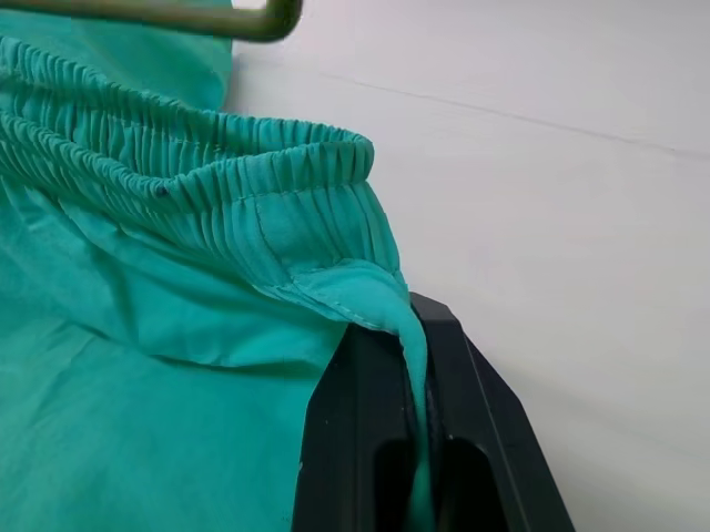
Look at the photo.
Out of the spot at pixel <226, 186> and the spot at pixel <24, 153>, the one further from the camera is the spot at pixel <24, 153>.
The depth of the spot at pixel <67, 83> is 9.2 cm.
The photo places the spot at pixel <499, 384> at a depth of 6.4 cm.
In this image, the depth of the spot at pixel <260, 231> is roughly 8.0 cm.
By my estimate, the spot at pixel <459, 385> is 6.3 cm from the camera.
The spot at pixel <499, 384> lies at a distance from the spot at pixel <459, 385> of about 0.6 cm.
